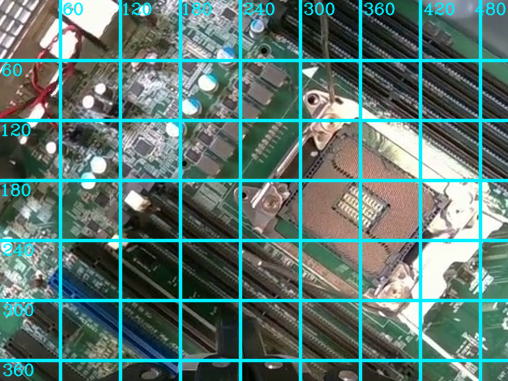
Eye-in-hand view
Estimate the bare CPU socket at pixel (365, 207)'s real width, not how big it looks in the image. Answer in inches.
about 2.3 inches
